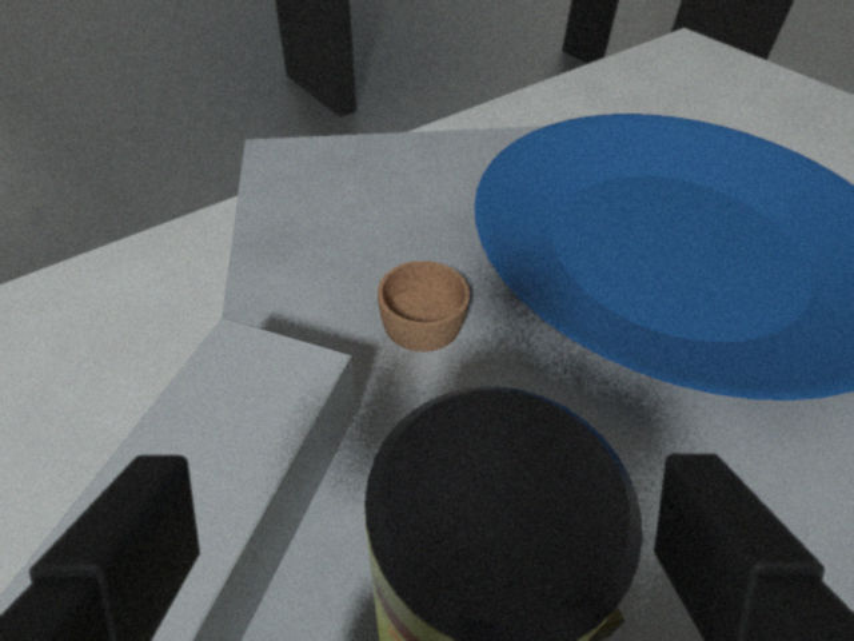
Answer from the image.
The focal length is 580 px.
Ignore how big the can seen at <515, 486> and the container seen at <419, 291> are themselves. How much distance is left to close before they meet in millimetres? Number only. 106
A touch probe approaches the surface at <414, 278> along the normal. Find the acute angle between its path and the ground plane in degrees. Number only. 5
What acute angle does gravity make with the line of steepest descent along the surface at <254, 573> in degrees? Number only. 0
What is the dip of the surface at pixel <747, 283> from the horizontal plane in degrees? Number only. 0
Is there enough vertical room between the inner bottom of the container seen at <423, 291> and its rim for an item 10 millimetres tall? yes
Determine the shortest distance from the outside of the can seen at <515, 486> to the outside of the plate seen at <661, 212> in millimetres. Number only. 107
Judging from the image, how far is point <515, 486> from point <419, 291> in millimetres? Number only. 216
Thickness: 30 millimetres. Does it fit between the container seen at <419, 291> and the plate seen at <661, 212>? no
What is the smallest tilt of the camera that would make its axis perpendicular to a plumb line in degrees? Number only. 48
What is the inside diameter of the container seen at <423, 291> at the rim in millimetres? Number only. 45
